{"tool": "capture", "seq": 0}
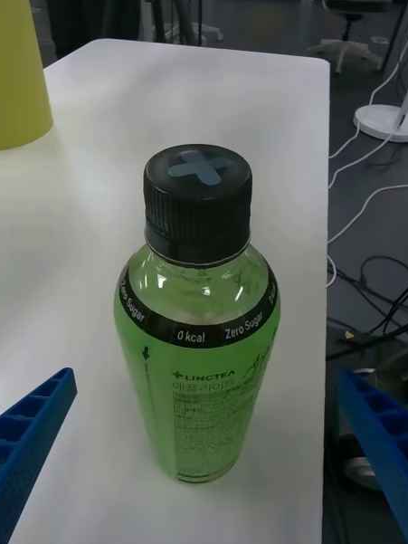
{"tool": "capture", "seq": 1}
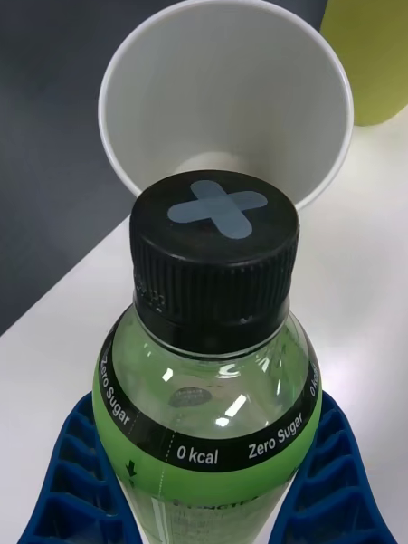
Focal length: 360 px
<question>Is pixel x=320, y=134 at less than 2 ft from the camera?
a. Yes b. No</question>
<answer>a</answer>
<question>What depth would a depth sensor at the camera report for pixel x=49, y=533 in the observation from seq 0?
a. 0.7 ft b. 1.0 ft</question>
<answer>a</answer>
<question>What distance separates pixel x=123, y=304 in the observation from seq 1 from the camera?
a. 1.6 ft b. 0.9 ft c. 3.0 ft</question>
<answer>a</answer>
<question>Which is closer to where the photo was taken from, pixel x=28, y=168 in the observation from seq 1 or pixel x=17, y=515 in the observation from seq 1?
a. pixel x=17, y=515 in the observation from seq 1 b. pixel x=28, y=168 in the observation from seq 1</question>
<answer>a</answer>
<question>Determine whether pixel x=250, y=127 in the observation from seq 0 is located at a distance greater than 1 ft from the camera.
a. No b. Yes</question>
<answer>b</answer>
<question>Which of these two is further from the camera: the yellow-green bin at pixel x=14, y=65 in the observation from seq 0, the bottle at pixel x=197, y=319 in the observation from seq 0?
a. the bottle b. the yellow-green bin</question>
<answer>b</answer>
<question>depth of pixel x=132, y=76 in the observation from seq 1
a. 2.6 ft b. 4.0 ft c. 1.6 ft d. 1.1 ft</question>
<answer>d</answer>
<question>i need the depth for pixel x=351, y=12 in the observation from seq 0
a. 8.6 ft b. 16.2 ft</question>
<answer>a</answer>
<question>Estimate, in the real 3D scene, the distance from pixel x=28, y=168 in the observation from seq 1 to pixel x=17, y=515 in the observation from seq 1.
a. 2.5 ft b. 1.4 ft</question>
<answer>a</answer>
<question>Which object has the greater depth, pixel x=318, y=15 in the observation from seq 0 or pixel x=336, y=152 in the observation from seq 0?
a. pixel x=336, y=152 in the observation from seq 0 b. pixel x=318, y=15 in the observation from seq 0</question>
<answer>b</answer>
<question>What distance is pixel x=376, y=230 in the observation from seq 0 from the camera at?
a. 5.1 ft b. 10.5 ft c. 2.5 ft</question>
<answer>a</answer>
